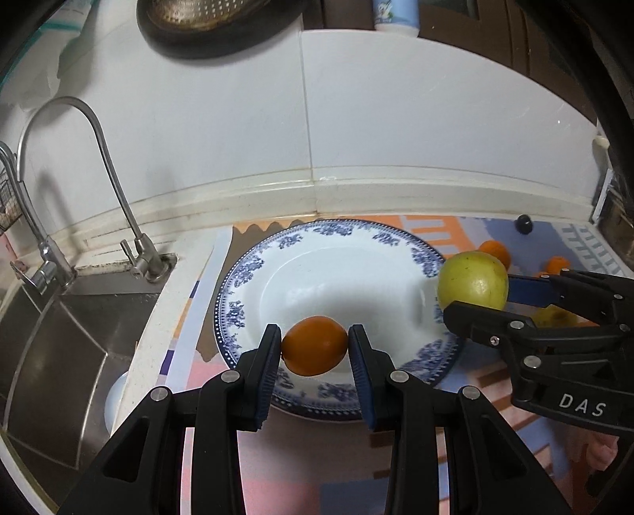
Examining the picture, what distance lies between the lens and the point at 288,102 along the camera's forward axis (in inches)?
9.26

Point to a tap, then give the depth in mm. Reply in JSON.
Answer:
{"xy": [119, 190], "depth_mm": 196}

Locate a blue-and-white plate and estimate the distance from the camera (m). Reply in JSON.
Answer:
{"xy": [277, 277], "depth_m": 0.229}

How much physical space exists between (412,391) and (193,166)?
13.38 inches

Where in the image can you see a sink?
[51,348]

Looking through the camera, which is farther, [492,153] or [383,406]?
[492,153]

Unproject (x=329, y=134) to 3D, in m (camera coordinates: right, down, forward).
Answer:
(0.019, -0.164, 0.265)

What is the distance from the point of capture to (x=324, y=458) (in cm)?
11.4

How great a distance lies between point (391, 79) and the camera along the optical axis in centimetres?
21.2

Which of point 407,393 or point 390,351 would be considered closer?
point 407,393

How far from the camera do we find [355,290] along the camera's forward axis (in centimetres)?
21.2

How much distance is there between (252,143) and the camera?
267 millimetres

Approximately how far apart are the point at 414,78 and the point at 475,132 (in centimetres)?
11.9

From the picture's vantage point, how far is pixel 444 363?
141 millimetres

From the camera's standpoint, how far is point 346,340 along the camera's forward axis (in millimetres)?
117

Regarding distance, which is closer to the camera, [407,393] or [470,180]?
[407,393]

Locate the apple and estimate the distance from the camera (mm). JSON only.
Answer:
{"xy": [472, 280], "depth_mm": 112}

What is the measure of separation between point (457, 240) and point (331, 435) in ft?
0.831

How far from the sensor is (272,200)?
30.8 centimetres

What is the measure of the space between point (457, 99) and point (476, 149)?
3.25 inches

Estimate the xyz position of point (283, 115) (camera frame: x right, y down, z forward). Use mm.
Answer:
(-37, -182, 247)
